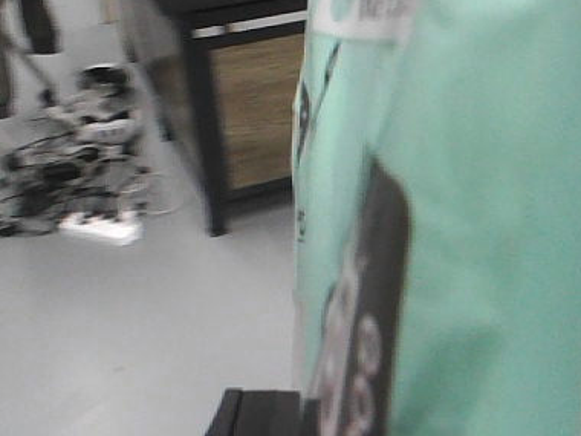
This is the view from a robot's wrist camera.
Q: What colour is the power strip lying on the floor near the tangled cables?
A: White
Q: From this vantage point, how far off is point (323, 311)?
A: Around 9.3 cm
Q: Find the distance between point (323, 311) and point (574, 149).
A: Around 4.3 cm
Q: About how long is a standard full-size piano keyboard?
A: A standard 88-key piano keyboard is about 1.2 metres long.
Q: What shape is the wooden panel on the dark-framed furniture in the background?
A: Roughly rectangular
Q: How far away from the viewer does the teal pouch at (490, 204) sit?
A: Around 6.1 cm
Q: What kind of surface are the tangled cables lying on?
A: A smooth grey floor
